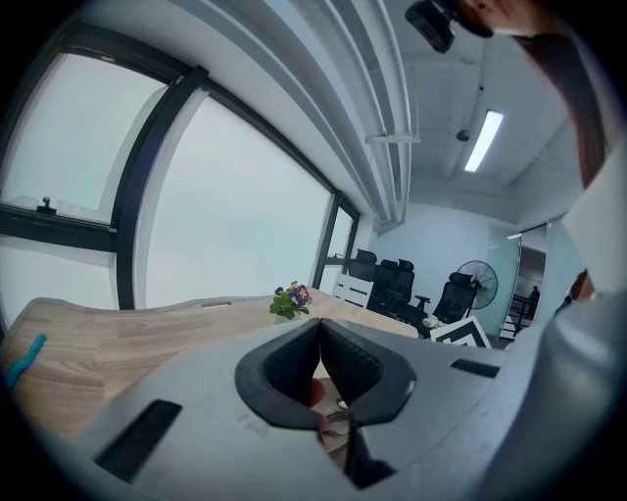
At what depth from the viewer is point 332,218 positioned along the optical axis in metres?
1.763

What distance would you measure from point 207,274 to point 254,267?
1.160 feet

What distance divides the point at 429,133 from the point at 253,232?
3.089 m

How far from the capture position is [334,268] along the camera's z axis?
87.39 inches

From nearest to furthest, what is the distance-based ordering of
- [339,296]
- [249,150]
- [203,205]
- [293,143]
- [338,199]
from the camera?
[203,205] → [249,150] → [293,143] → [339,296] → [338,199]

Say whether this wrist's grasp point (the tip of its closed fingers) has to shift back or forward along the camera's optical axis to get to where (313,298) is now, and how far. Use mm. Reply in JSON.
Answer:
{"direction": "forward", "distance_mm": 751}

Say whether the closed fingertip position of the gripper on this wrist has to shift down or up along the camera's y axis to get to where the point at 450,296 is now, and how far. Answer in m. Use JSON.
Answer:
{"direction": "down", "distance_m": 0.586}

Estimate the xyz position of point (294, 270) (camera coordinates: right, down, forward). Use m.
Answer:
(-0.222, 0.224, 1.500)

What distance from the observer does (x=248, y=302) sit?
601 millimetres

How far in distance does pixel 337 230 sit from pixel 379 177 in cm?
88.0

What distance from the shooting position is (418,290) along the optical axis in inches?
107.50

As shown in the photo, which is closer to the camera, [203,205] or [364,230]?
[203,205]

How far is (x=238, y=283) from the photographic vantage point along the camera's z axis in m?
0.988

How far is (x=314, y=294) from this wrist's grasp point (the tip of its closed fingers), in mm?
893

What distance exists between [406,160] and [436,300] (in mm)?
2930

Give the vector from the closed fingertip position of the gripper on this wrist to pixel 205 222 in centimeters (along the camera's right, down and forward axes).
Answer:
(-63.7, -20.4, 60.8)

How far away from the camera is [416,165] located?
271.1 centimetres

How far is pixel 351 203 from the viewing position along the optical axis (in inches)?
82.57

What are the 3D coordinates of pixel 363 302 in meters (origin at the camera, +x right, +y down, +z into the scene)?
(0.447, 0.504, 1.292)

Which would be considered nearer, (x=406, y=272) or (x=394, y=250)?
(x=406, y=272)

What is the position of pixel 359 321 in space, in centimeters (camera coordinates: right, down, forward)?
(21.7, 36.6, 68.3)

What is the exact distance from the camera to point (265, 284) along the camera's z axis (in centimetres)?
120.7

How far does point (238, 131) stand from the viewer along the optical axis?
0.708 meters

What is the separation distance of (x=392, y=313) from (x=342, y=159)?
6.735ft

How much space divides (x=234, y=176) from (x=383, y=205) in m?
2.341

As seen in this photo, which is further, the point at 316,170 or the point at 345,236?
the point at 345,236

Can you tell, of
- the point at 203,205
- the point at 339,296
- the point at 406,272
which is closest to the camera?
the point at 203,205
